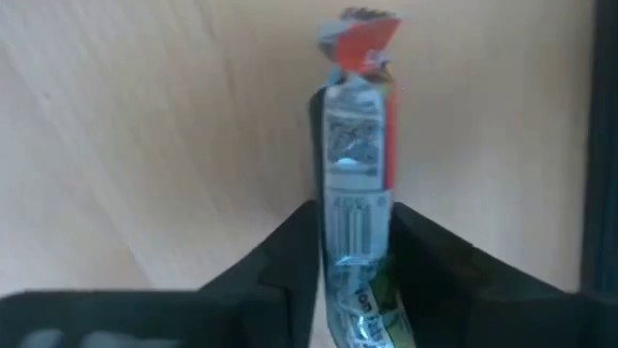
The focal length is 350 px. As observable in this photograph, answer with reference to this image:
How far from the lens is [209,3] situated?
0.238ft

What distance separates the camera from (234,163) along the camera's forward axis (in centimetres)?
8.8

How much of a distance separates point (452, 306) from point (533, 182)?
0.061 meters

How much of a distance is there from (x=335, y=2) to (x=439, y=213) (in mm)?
65

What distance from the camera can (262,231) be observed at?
98 millimetres

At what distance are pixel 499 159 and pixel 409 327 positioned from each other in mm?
52

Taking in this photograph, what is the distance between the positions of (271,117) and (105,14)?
4.0cm

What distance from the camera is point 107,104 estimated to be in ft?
0.258

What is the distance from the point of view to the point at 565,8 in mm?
82

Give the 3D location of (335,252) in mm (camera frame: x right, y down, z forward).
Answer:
(6, 19, 85)

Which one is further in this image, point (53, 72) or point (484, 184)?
point (484, 184)

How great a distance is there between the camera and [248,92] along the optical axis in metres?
0.081

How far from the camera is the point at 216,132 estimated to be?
8.4cm

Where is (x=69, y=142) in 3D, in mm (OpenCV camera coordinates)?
(-56, -7, 81)

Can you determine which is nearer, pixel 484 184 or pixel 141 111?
pixel 141 111

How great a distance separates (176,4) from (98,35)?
18 mm

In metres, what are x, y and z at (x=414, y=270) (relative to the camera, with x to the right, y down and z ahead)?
(0.025, 0.022, 0.081)

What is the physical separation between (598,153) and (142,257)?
0.443 feet

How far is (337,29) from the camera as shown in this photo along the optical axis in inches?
3.08

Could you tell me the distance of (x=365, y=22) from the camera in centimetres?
7.8
